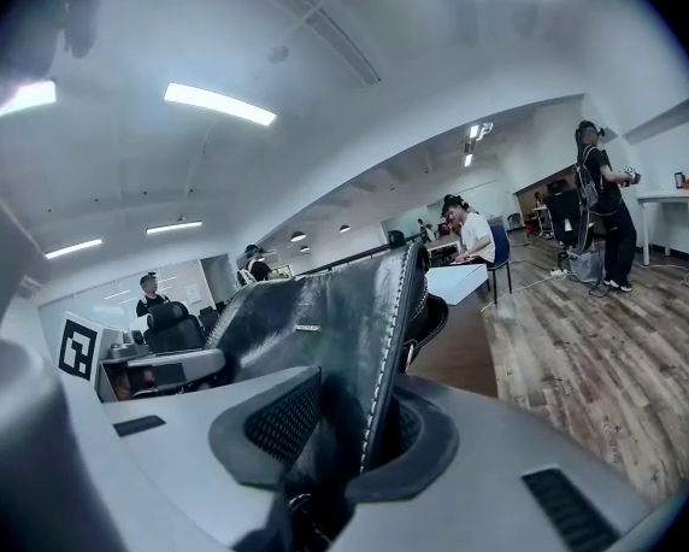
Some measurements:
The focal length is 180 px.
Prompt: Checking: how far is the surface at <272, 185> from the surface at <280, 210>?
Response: ~0.59 metres

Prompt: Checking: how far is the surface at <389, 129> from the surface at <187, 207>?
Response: ~4.88 metres

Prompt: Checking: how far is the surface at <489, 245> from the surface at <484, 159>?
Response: ~4.91 metres

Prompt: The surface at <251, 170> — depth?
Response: ~3.54 metres

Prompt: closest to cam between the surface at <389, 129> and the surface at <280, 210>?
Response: the surface at <389, 129>

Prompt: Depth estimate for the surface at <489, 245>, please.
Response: ~1.70 metres

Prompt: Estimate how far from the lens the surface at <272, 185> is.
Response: ~3.47 metres

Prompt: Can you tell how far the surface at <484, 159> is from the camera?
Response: ~4.22 metres

